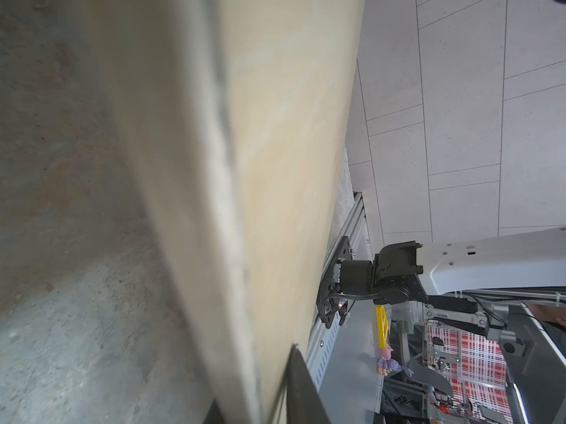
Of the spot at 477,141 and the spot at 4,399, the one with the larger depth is the spot at 477,141.
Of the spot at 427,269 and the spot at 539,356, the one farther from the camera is the spot at 539,356.
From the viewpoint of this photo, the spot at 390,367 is 72.0 centimetres away.
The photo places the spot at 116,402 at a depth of 13.2 centimetres.
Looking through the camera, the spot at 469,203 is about 62.3 centimetres away.
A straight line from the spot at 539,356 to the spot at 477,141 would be 58.4 centimetres long.
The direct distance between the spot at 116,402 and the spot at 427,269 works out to 39.5 centimetres.
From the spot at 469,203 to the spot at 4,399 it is 79.2 centimetres.
